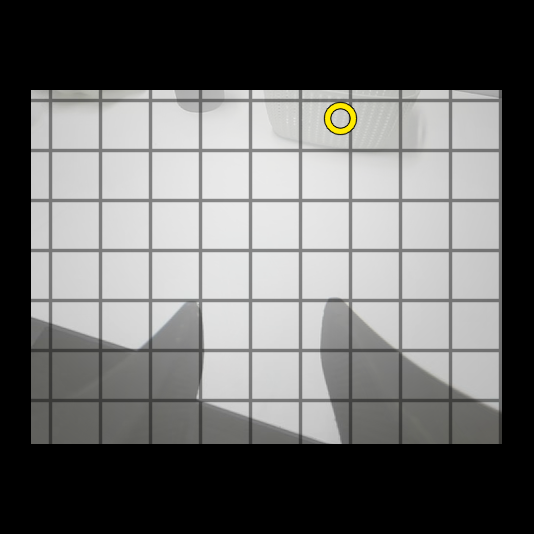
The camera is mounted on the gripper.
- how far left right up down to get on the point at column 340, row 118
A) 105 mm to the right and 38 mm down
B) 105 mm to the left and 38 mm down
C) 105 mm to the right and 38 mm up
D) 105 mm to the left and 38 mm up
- C) 105 mm to the right and 38 mm up
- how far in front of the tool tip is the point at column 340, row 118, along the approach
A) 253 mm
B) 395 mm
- B) 395 mm
